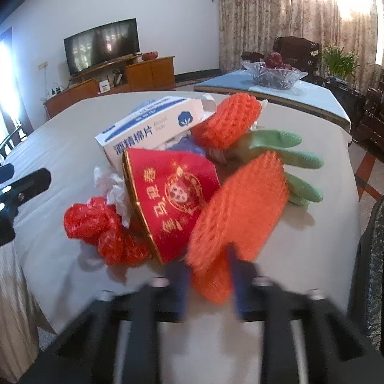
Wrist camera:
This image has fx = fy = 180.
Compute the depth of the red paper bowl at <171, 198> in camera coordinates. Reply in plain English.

From the lens, the red paper bowl at <171, 198> is about 15.0 cm away.

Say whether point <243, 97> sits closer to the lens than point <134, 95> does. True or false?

True.

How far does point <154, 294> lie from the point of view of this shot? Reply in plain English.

In camera coordinates, point <154, 294> has a depth of 6.8 cm.

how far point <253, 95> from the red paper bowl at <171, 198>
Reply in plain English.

Point <253, 95> and the red paper bowl at <171, 198> are 55.3 cm apart.

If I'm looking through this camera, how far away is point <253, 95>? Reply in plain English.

The camera sees point <253, 95> at a depth of 52.9 cm.

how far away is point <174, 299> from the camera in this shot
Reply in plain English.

By my estimate, point <174, 299> is 7.0 cm from the camera.

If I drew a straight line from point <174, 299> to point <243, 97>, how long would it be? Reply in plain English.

The direct distance between point <174, 299> and point <243, 97> works out to 19.1 cm.

